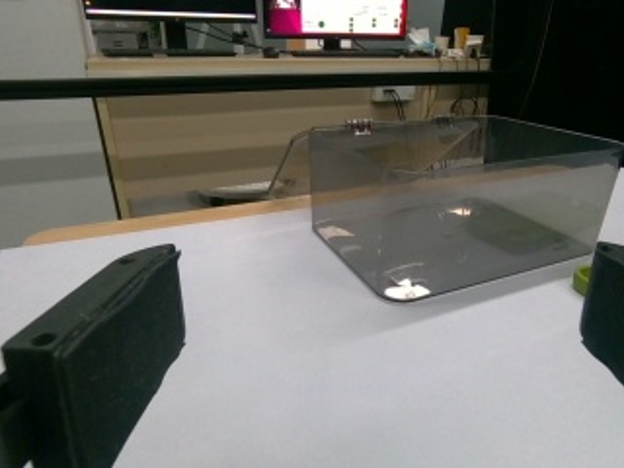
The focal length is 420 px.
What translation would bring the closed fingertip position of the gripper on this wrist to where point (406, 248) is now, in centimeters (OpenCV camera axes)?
(4.8, 0.3, 17.3)

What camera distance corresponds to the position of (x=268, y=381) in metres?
0.238

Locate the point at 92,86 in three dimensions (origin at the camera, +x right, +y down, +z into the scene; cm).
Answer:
(-49.1, -33.1, 97.5)

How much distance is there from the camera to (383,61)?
1.523 meters

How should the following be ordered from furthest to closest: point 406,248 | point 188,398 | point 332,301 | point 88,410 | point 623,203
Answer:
point 623,203, point 332,301, point 406,248, point 188,398, point 88,410

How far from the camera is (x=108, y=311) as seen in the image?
68 millimetres

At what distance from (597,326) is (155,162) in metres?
1.461

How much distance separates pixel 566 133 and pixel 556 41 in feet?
3.960

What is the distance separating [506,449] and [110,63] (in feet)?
4.509

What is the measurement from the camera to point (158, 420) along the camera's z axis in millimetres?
215

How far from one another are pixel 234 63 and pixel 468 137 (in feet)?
3.587

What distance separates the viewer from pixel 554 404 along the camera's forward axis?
215 mm

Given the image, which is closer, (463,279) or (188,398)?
(188,398)

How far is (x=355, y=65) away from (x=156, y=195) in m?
0.820

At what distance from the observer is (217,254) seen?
1.244 ft

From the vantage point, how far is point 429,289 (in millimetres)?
306

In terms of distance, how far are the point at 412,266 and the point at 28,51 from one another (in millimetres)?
1296

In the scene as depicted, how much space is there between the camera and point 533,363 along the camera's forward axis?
243 millimetres

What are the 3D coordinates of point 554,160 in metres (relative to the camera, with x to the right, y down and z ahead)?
(0.178, -0.054, 0.299)

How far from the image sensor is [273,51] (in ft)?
5.012

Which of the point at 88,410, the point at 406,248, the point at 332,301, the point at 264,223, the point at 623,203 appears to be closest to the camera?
the point at 88,410

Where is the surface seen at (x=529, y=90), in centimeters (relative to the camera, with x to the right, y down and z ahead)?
(72.7, -48.0, 136.6)

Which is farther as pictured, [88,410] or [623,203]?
[623,203]

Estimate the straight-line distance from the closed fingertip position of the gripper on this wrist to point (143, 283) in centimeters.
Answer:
5.8

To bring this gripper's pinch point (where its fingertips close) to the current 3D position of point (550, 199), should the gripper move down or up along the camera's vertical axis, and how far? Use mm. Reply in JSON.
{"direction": "up", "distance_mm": 34}

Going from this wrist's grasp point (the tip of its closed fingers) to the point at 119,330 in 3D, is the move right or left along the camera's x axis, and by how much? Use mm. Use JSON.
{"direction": "left", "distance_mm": 47}

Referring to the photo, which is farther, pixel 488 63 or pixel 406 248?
pixel 488 63
